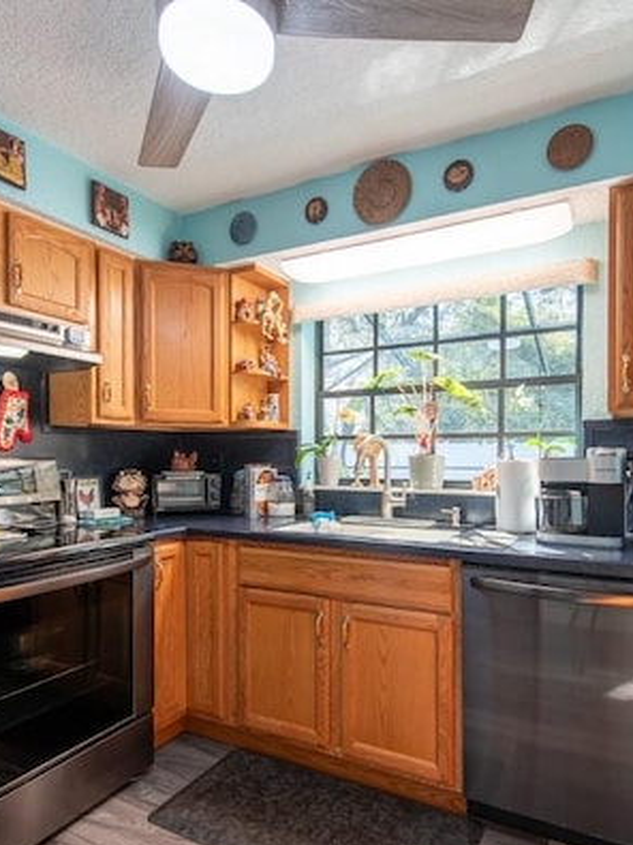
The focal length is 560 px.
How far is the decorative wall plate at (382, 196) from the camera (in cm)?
233.8
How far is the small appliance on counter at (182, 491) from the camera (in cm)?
287.3
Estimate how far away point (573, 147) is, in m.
1.99
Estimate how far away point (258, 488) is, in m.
2.81
